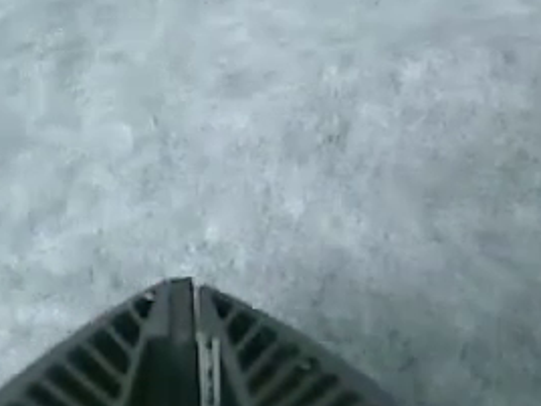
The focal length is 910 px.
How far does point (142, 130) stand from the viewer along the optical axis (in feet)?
0.649

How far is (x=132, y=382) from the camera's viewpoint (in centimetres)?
10.9

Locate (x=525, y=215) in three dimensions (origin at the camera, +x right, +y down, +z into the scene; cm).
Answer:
(5.4, 0.2, 19.4)

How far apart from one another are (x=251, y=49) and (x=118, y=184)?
0.145 feet

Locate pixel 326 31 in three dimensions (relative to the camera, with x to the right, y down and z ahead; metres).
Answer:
(0.013, -0.040, 0.210)

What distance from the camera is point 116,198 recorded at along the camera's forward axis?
191 mm

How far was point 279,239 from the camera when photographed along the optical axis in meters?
0.190

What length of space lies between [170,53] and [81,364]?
0.106 meters

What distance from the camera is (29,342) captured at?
0.179m

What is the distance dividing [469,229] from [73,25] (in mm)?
100

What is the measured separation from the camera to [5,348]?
0.179m

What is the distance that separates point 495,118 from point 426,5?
0.033 meters

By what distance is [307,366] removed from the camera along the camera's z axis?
0.367 ft

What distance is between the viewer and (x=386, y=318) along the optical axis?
18.5 cm

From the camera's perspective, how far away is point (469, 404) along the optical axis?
0.179 metres

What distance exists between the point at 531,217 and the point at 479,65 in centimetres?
3.8

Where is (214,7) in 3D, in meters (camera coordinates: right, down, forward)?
(-0.013, -0.046, 0.211)
